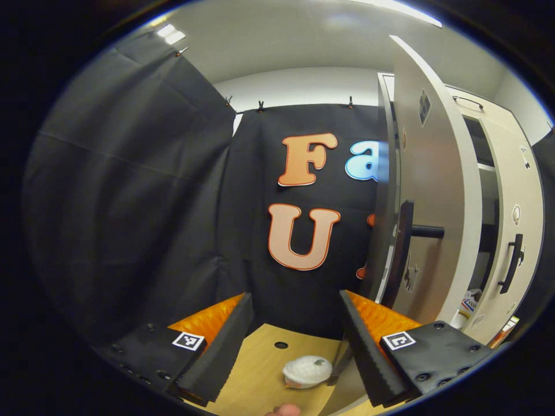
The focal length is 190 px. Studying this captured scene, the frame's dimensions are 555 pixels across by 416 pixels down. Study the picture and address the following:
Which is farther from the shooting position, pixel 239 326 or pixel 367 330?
pixel 239 326

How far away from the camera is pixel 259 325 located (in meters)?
0.844

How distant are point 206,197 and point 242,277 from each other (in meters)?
0.472

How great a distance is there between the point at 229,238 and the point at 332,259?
0.476 metres

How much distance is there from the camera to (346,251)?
70.8cm

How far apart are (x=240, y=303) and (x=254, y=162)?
864 millimetres

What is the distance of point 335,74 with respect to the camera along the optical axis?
879mm

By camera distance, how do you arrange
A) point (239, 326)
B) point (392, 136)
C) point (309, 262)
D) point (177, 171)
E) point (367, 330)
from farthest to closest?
1. point (309, 262)
2. point (177, 171)
3. point (392, 136)
4. point (239, 326)
5. point (367, 330)

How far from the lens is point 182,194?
64.9cm

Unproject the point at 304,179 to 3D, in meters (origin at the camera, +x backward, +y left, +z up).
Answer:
(-0.817, -0.120, 0.147)

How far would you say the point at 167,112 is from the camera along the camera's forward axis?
0.485 m

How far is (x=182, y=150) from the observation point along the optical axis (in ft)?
2.029

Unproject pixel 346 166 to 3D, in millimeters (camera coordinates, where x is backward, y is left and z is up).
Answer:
(-754, -300, 212)

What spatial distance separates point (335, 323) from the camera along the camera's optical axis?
0.678 m

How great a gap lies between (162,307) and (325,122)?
1.187m

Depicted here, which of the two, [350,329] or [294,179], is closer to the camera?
[350,329]

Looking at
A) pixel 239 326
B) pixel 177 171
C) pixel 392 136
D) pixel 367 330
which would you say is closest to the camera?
pixel 367 330

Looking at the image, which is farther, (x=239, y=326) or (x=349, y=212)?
(x=349, y=212)

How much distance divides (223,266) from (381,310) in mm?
835

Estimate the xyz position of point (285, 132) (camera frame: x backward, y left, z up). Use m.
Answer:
(-0.902, -0.034, 0.452)

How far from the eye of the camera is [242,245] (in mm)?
863

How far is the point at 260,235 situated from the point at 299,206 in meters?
0.243

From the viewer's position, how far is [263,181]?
89.6 cm
